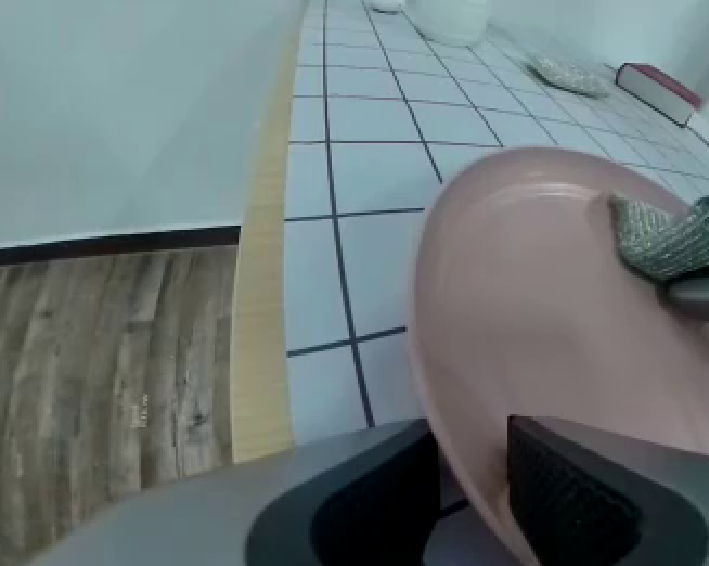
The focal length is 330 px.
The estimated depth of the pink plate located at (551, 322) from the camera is 12.6 cm.
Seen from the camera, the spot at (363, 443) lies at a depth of 9.5 cm.
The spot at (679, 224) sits 10.0 cm from the camera.
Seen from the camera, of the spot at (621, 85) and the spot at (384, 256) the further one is the spot at (621, 85).
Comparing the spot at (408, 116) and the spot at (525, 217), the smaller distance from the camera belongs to the spot at (525, 217).
